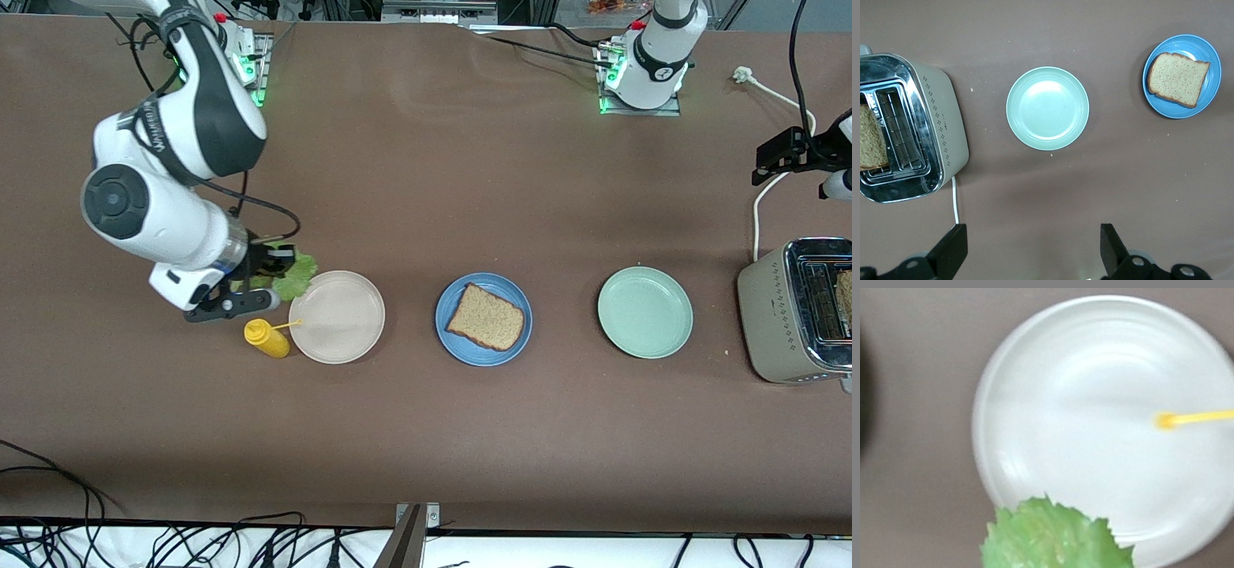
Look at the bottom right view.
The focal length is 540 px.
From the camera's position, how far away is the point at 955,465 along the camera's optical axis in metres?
0.45

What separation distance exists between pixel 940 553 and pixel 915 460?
82 mm

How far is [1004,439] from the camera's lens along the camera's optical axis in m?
0.41

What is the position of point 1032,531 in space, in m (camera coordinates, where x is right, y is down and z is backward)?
(-0.004, 0.031, -0.162)

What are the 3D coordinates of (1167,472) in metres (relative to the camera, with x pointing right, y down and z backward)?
(0.088, 0.032, -0.384)

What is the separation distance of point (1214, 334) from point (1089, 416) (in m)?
0.11

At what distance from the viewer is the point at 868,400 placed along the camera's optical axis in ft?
1.51

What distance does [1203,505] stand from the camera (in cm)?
37.2

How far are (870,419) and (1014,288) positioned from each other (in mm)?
163

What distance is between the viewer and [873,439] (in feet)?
1.52

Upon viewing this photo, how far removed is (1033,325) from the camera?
37.9 centimetres

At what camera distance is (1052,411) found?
1.324 feet

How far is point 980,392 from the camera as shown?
39.7 centimetres

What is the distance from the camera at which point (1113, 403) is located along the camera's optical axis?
38.9cm

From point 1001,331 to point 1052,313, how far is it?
0.179ft

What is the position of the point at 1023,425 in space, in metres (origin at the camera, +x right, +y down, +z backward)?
(-0.016, -0.002, -0.410)

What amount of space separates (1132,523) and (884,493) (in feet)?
0.70
